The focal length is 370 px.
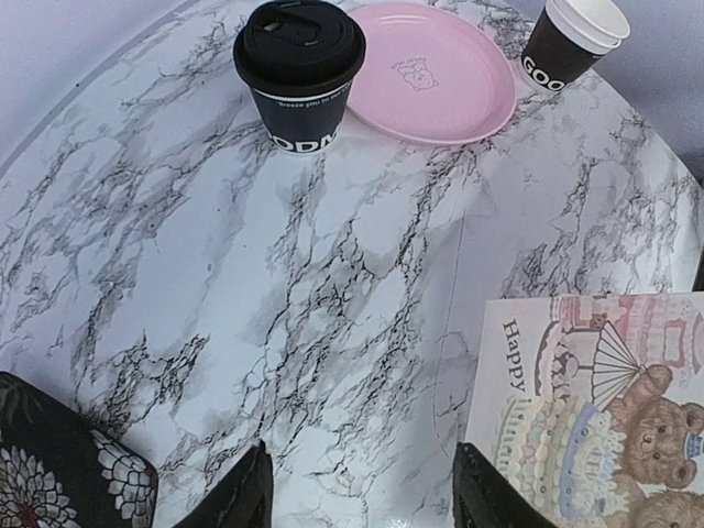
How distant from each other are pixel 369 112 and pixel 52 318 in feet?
1.152

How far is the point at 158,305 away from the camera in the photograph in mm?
273

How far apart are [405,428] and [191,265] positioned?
21.5cm

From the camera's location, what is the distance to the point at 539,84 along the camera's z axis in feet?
1.155

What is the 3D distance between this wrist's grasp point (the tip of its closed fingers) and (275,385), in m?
0.192

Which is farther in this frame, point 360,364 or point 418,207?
point 418,207

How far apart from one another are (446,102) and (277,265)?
0.743 feet

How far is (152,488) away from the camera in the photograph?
216mm

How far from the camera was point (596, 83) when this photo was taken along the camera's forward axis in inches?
15.17

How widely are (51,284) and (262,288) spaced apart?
21.2 cm

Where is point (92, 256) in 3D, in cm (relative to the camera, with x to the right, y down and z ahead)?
(-23.8, -1.3, 27.4)

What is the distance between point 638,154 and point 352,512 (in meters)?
0.510

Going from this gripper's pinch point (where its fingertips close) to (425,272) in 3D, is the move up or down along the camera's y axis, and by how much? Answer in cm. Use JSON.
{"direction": "up", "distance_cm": 5.3}

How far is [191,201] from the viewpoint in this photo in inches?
11.58

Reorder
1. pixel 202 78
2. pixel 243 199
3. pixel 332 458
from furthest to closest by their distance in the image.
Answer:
pixel 202 78 → pixel 243 199 → pixel 332 458

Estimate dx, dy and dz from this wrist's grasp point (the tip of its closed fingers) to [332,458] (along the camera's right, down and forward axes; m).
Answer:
(-0.021, 0.091, 0.169)

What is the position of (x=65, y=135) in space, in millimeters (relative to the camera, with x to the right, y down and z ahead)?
(-316, -146, 295)

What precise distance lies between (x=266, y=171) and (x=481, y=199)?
0.193m

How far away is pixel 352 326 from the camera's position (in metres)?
0.286

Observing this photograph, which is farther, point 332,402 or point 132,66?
point 132,66

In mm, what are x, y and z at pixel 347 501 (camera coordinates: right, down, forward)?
(-9, 181, 255)

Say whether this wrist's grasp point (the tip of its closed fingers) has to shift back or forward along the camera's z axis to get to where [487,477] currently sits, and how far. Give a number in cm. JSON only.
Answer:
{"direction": "back", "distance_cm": 2.1}

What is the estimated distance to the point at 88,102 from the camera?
1.005ft

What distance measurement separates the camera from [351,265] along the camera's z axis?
0.296 metres

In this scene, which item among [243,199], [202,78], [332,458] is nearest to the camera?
[332,458]

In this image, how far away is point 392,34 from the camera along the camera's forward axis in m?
0.348

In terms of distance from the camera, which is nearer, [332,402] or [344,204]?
[332,402]
